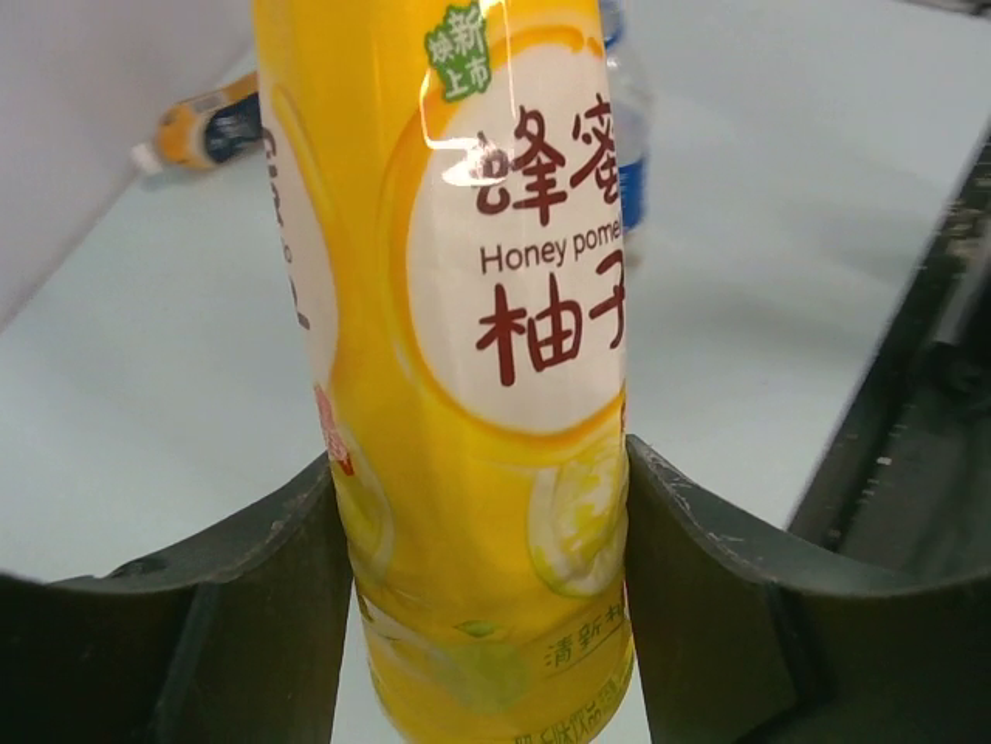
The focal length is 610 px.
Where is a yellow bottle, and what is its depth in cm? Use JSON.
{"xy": [442, 148], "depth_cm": 7.8}
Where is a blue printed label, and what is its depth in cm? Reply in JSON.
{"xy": [630, 174], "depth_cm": 36.8}
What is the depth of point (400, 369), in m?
0.09
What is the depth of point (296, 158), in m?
0.08
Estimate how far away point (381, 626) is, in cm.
11.6
